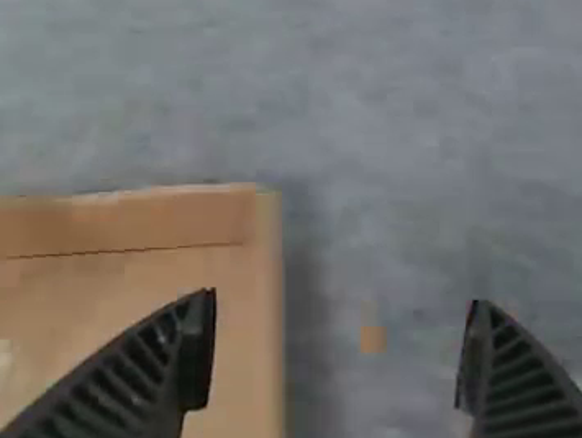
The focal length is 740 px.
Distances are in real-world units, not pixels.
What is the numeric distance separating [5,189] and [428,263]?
229mm

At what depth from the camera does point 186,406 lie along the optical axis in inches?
4.52

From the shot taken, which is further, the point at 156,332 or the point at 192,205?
the point at 192,205

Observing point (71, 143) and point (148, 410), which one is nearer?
point (148, 410)

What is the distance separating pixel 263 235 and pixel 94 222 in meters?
0.085

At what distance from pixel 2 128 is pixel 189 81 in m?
0.109

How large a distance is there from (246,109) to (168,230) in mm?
92

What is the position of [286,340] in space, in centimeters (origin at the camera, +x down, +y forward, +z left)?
(5.7, 35.3, 0.2)

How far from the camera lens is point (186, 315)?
0.391 feet

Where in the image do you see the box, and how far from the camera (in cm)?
(87,319), 35.9 cm

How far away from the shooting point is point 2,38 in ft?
1.484

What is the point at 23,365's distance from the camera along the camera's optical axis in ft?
1.154

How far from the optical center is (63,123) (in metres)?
0.417

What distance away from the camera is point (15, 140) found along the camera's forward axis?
0.416 metres

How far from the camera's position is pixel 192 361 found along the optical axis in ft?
0.377

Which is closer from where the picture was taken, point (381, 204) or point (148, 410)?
point (148, 410)

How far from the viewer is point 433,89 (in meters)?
0.418

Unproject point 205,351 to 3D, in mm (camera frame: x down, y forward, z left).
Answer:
(21, 121, 14)
